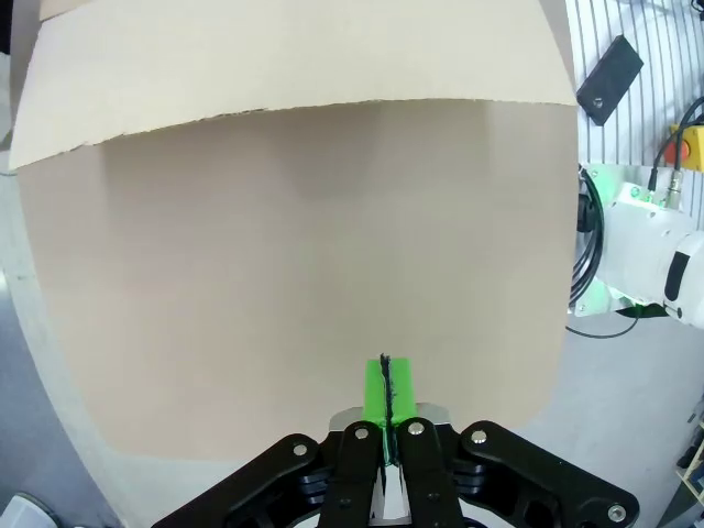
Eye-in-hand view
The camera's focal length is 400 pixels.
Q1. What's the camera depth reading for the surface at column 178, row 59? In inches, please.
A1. 6 inches

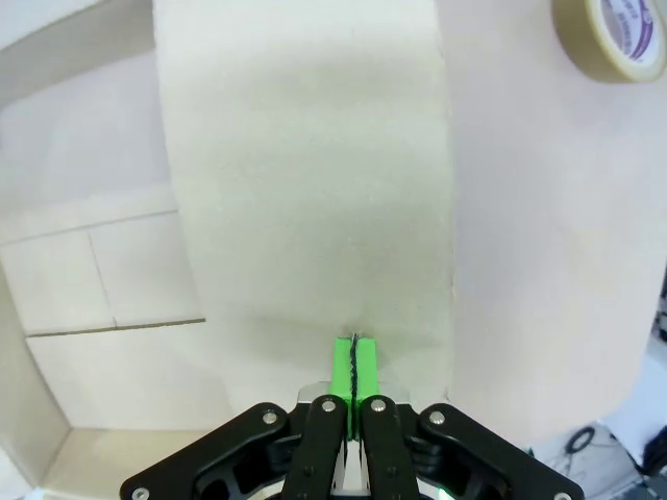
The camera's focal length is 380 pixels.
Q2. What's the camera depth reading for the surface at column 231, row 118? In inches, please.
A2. 6 inches

